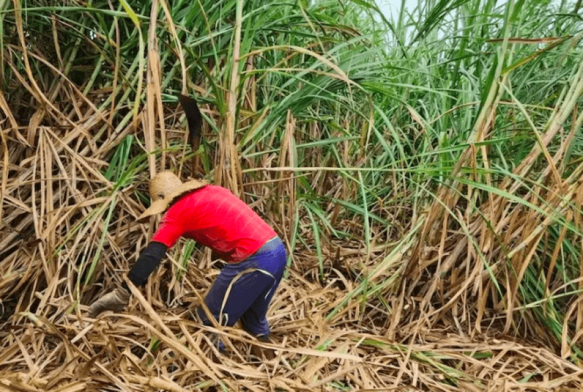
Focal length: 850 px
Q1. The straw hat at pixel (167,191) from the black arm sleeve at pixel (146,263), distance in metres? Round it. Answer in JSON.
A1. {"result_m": 0.4}

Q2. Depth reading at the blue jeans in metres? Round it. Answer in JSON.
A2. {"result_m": 4.7}

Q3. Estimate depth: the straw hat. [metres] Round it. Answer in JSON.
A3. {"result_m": 4.6}

